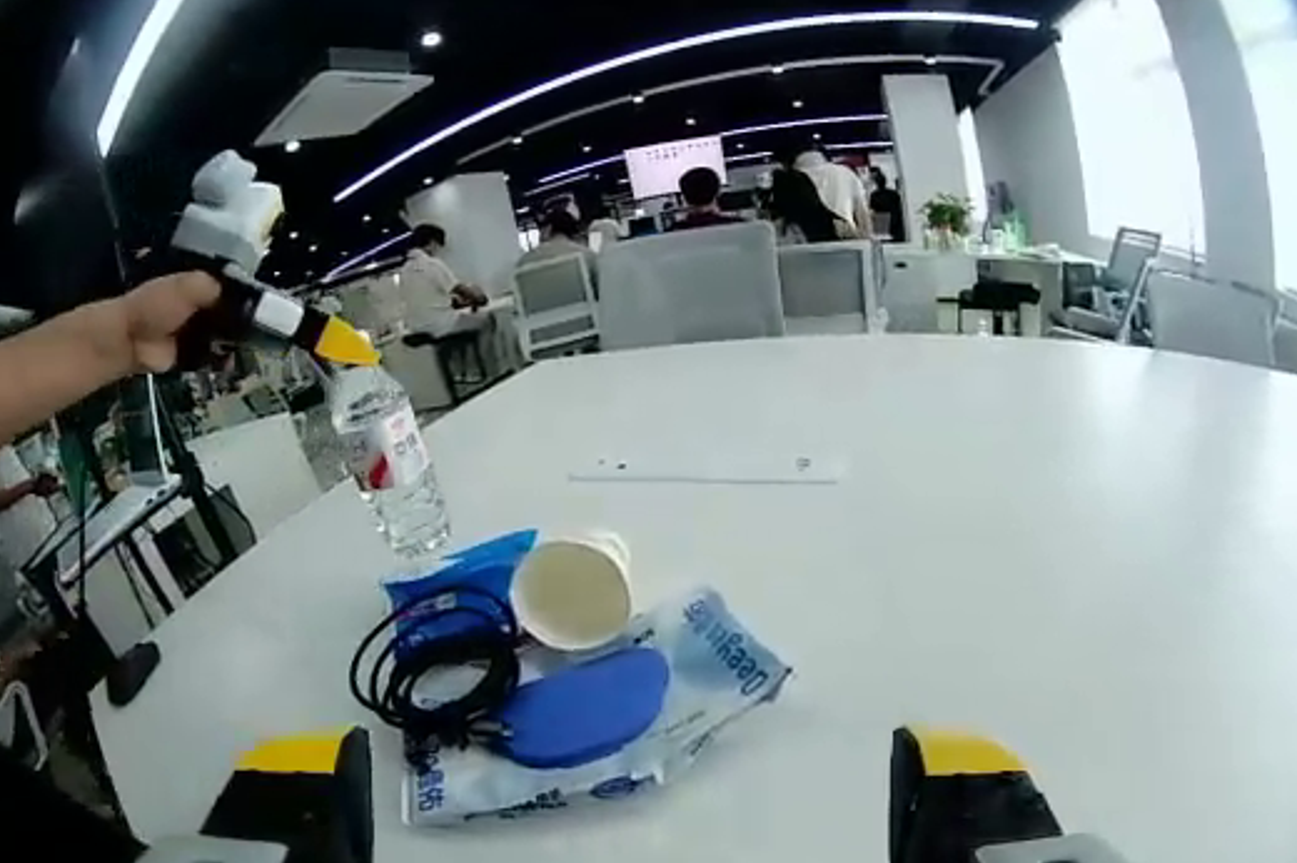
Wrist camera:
Is the paper cup seen at (572, 589) more than 6 inches in width? Answer in JSON. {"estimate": false}
Range to the flat white strip seen at (704, 467) in inches? Answer in JSON. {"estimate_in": 22.7}
I'd like to know the distance between the blue oval case seen at (582, 704) and the paper cup seen at (572, 589). In inches, please. Answer in JSON. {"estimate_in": 2.9}
Calculate the distance from the blue packet seen at (465, 579) to the flat white strip seen at (704, 467). In inches, please. Answer in JSON. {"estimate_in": 11.7}
